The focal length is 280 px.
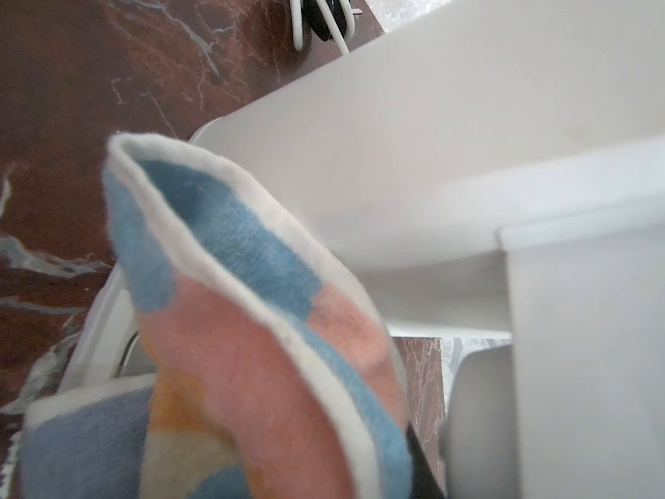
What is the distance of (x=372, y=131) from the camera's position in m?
0.078

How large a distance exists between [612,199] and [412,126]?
0.045 meters

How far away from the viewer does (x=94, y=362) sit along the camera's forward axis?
0.399ft

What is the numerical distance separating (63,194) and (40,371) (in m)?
0.064

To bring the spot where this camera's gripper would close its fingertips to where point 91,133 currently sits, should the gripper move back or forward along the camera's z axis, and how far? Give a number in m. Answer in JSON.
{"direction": "forward", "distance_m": 0.038}

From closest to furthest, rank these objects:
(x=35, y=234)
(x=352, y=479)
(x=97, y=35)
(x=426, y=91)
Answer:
1. (x=352, y=479)
2. (x=426, y=91)
3. (x=35, y=234)
4. (x=97, y=35)

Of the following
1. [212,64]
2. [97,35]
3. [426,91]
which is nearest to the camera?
[426,91]

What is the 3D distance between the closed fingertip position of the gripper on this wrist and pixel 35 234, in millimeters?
135

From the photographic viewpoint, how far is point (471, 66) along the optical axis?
67 mm

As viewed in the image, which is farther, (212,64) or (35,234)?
(212,64)

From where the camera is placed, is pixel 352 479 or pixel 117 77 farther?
pixel 117 77

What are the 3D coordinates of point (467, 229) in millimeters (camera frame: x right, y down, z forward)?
(31, -4, 62)

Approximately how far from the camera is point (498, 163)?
5.5cm

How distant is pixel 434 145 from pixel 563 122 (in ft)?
0.082

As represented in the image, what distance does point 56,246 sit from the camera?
0.396ft

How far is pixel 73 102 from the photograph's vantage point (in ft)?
0.424

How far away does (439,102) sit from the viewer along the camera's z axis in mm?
69

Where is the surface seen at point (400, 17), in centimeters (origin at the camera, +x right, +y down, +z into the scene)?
(11.4, -36.1, 45.4)

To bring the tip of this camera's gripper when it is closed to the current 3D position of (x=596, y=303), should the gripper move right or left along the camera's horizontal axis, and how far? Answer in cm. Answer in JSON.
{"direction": "right", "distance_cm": 3.9}

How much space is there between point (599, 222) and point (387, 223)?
4.2 centimetres

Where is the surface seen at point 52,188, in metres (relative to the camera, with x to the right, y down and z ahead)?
(-0.111, -0.023, 0.122)

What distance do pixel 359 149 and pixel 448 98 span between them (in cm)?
2.6

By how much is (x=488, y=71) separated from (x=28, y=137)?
0.163 m

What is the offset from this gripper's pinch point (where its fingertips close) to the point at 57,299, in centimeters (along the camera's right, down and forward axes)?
(-11.6, -3.2, 2.4)

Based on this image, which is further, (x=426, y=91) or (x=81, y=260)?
(x=81, y=260)

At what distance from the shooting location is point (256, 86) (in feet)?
0.694

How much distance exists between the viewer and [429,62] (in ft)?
0.250
